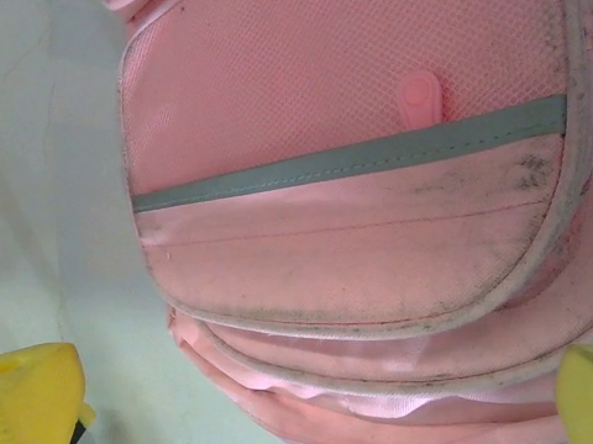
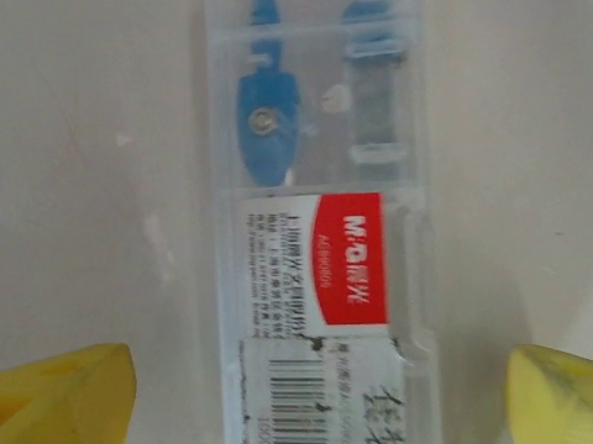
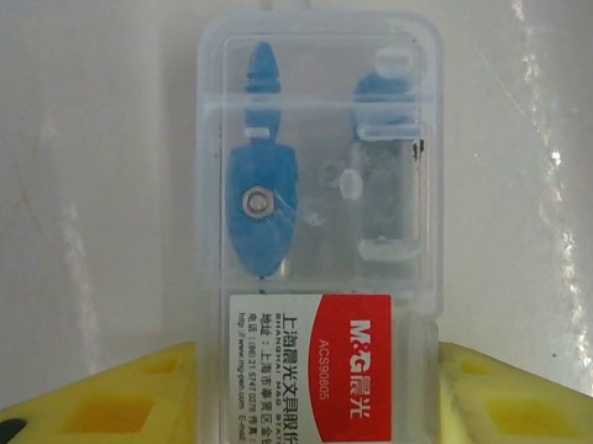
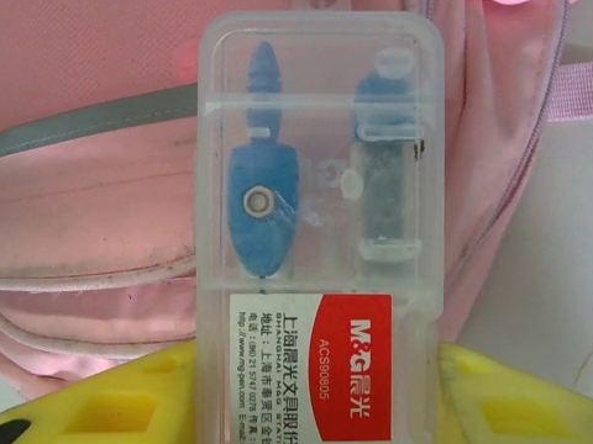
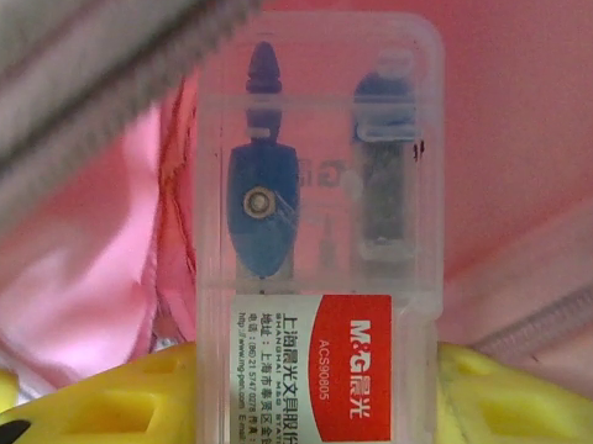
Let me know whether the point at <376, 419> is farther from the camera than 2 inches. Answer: Yes.
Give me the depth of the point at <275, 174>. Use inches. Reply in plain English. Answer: Approximately 3.6 inches.
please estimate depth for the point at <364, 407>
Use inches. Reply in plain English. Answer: Looks like 3.2 inches.
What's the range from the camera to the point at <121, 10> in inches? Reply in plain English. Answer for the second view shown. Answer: Its depth is about 4.4 inches.
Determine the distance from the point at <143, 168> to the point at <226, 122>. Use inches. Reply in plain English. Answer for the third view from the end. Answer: Looks like 0.8 inches.
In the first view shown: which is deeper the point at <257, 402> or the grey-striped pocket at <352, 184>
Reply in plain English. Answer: The point at <257, 402>, I'd say.
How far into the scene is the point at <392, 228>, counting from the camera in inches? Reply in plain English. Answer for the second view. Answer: The point at <392, 228> sits about 4.1 inches away.
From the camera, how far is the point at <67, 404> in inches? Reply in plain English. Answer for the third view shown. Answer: It's 2.8 inches away.
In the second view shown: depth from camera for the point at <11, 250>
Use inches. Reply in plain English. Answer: Estimated at 4.7 inches.
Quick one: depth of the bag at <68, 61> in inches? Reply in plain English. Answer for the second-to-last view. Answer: About 7.4 inches from the camera.
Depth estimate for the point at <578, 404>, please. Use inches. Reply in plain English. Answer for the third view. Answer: Somewhere near 2.7 inches.
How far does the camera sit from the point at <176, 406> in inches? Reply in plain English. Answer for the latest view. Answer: 2.7 inches, roughly.
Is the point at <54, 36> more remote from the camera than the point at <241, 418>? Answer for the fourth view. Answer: Yes.
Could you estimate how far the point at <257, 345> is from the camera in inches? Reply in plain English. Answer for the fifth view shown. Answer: Depth: 3.3 inches.
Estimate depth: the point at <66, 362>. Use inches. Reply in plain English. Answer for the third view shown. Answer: Somewhere near 3.9 inches.
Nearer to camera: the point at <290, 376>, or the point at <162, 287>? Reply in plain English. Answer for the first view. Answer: The point at <290, 376> is nearer the lens.
